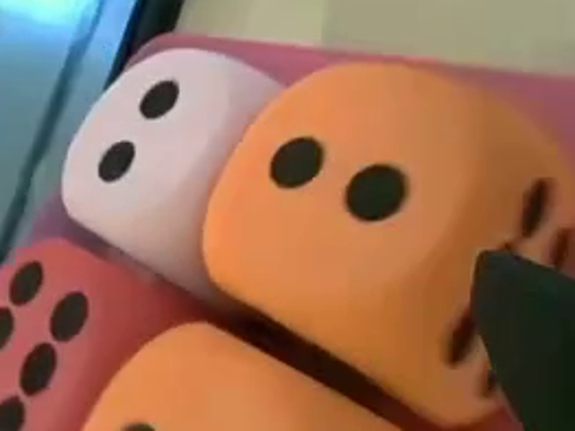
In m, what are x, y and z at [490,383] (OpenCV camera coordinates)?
(0.048, 0.041, 0.191)

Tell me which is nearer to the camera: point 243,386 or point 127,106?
point 243,386

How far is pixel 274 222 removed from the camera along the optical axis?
196 mm

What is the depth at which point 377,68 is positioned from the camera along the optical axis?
0.203m

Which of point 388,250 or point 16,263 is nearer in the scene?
point 388,250

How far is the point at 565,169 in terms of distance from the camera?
0.650 feet

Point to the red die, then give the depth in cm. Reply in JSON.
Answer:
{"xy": [29, 359], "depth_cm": 22.2}

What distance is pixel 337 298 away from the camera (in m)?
0.179

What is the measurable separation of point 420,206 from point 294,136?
44 mm

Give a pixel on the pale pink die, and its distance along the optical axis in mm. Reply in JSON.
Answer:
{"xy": [149, 162], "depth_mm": 236}

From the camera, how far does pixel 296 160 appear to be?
20.0 cm

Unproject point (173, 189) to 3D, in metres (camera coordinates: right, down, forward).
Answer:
(-0.037, -0.008, 0.227)

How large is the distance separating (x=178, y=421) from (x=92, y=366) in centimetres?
4.2

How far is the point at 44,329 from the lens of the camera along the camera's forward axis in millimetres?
223

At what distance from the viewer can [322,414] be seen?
17.1cm

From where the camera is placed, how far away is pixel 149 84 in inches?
10.01

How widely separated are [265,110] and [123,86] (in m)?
0.072

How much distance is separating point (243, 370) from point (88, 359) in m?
0.058
